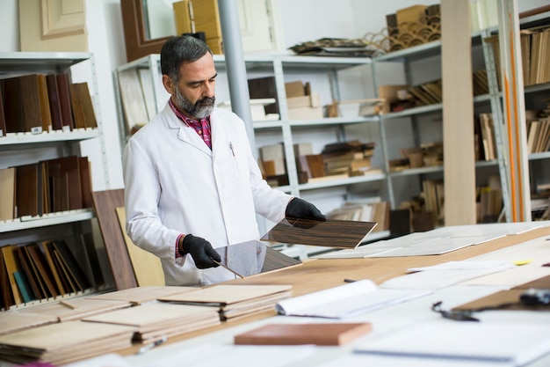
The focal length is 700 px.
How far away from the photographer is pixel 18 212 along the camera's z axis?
384 centimetres

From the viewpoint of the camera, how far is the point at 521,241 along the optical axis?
7.39 feet

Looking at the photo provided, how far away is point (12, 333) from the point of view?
5.16ft

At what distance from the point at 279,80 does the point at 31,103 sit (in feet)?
5.92

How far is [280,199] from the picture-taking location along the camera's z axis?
2.70 m

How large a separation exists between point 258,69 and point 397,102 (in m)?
1.12

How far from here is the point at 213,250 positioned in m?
2.14

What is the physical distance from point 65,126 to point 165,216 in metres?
1.66

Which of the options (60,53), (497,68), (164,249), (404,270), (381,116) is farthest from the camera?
(381,116)

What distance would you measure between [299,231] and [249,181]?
452 mm

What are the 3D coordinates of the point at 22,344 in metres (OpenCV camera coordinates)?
(-0.49, 0.31, 1.36)

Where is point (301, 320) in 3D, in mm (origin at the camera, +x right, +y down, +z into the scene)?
(54, 277, 1420)

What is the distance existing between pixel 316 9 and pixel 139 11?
1.79 meters

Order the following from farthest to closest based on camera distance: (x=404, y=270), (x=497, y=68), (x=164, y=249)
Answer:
1. (x=497, y=68)
2. (x=164, y=249)
3. (x=404, y=270)

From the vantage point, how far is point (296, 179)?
493cm

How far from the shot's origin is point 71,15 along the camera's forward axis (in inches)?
164

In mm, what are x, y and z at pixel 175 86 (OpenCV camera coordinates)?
(-366, -355, 2584)

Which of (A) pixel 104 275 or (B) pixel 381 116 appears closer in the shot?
(A) pixel 104 275

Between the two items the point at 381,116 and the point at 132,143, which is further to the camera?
the point at 381,116

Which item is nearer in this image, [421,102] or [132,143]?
[132,143]

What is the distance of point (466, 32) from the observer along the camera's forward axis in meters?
4.69

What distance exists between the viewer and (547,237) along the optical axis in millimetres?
2248

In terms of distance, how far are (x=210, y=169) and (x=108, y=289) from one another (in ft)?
5.77
